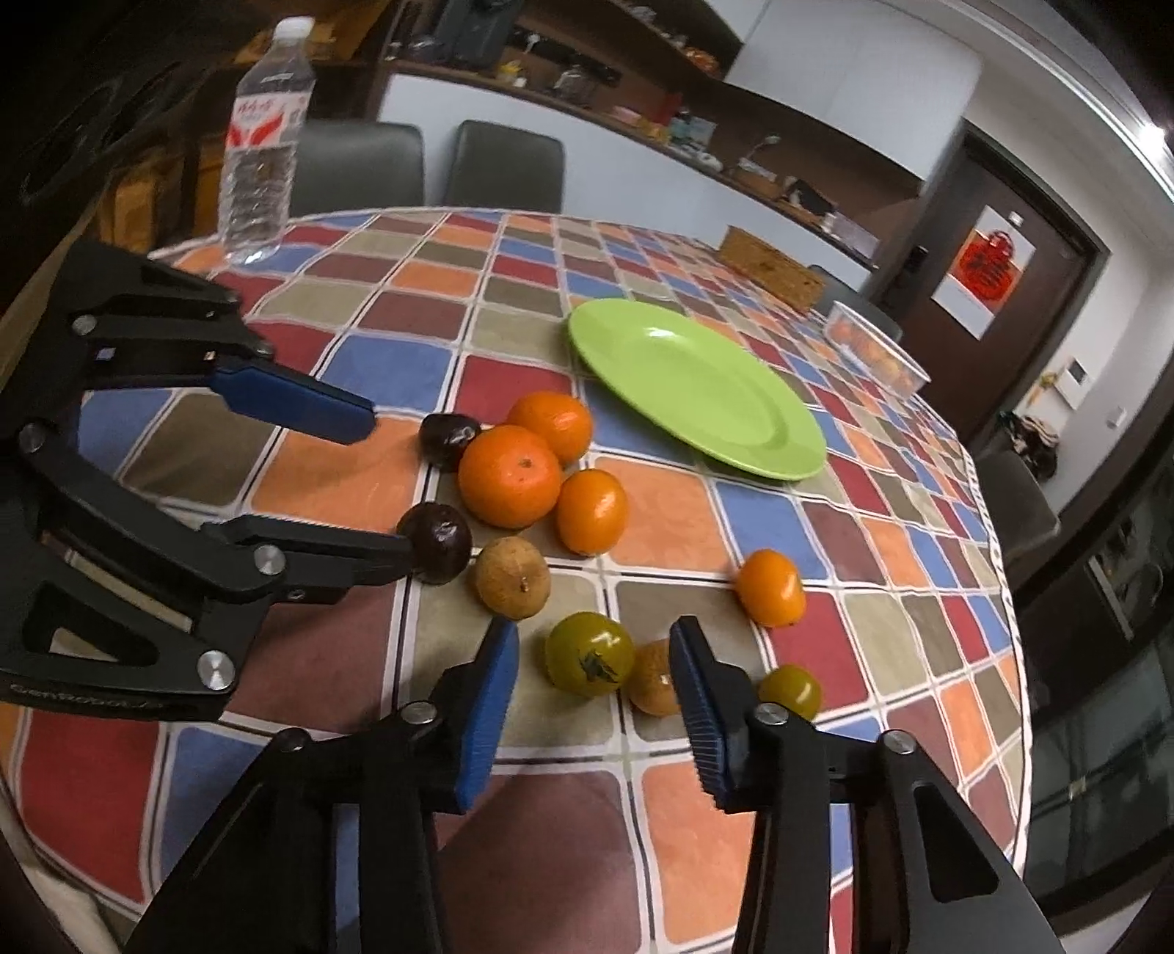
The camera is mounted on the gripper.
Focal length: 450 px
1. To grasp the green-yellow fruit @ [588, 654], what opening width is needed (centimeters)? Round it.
About 3 cm, judging by the image.
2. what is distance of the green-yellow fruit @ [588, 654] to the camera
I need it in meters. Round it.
Roughly 0.13 m from the viewpoint.
